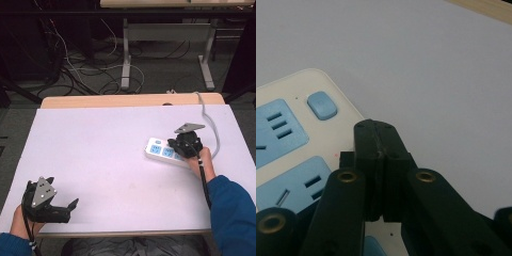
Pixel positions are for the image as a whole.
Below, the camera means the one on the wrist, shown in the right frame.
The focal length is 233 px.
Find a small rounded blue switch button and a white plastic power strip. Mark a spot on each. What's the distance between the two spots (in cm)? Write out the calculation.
Small rounded blue switch button: at (322, 104), depth ≈ 12.7 cm
White plastic power strip: at (258, 155), depth ≈ 11.0 cm
Difference across the image ≈ 3.8 cm
Depth difference = 12.7 - 11.0 = 1.7 cm
Straight-line distance = √(difference across the image² + depth difference²) = √(3.8² + 1.7²) = 4.2 cm
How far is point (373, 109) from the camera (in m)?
0.167
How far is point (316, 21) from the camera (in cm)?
22.4
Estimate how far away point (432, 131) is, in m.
0.159
